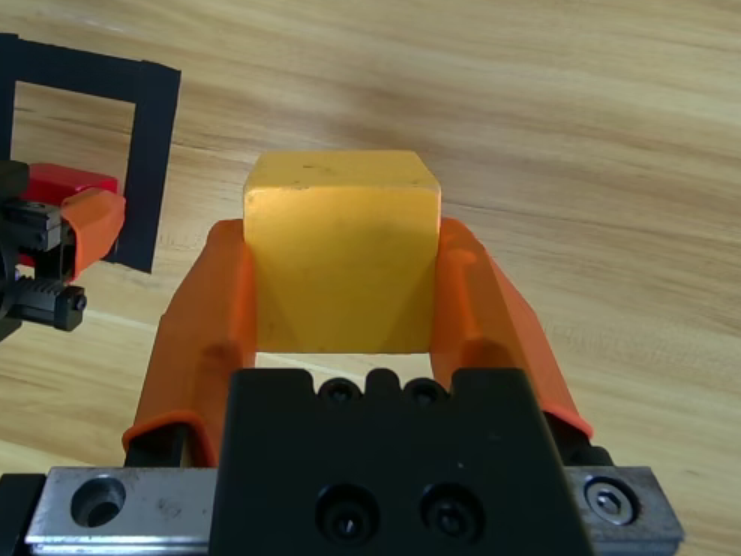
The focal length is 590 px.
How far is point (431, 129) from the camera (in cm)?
26.5
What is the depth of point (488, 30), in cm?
25.4
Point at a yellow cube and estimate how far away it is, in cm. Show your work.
Location: (339, 222)
Opposite edges: (251, 252), (435, 252)
Size in pixels = 435 - 251 = 184 px
True size: about 4.0 cm
Distance = focal length * true size / size in pixels = 590 * 4.0 / 184 = 12.8 cm
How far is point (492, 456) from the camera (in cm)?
7.0
